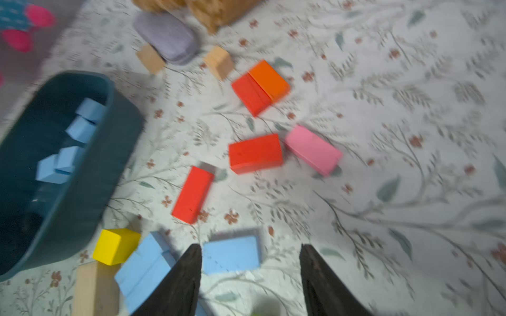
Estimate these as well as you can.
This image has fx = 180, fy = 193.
Input: If the light blue building block near (90, 110) were nudged slightly to the left from the camera's view, would the light blue building block near (90, 110) and the red block near (195, 188) end up further apart or closer together?
Output: further apart
Input: To help someone find the red block near (195, 188), should I tell them to look left of the light blue building block near (90, 110) in the image?
Output: no
